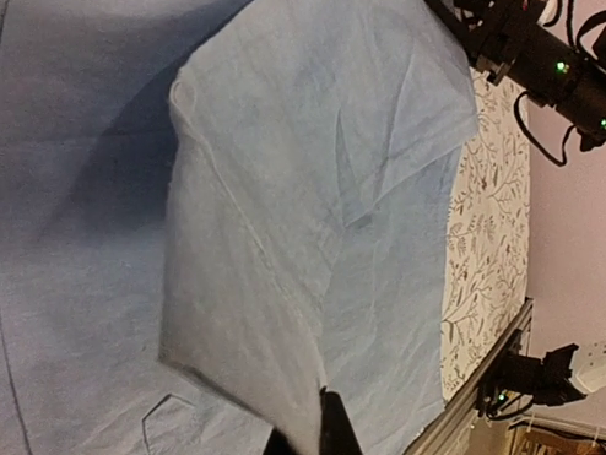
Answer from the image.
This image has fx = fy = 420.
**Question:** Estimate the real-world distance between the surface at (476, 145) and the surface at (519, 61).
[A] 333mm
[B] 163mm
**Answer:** [B]

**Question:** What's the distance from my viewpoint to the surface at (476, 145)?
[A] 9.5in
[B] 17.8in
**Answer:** [B]

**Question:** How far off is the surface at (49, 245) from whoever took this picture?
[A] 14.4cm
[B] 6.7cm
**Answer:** [A]

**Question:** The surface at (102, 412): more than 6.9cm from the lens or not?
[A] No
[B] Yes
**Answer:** [B]

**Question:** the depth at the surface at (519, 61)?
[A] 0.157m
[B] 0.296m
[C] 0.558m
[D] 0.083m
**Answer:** [B]

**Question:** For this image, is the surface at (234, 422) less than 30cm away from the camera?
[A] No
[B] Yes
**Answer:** [B]

